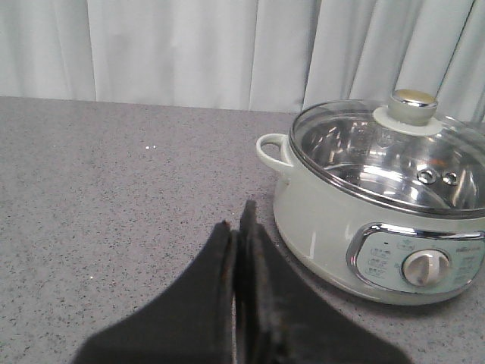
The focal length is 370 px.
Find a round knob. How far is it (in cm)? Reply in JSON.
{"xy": [425, 267], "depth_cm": 32.2}
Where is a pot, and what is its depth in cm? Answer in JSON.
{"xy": [380, 202], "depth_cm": 32.0}
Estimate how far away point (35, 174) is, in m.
0.541
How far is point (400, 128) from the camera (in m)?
0.373
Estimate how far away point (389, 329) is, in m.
0.368
